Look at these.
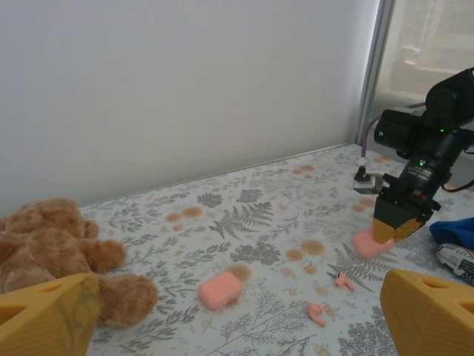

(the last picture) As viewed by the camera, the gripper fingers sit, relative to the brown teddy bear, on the right.
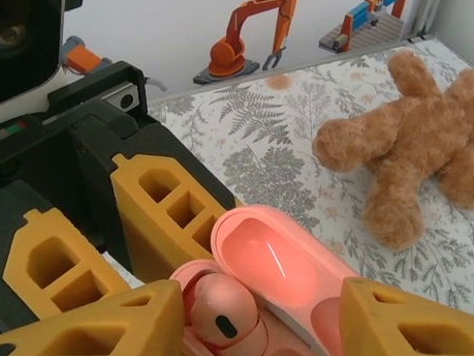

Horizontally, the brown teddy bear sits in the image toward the right.
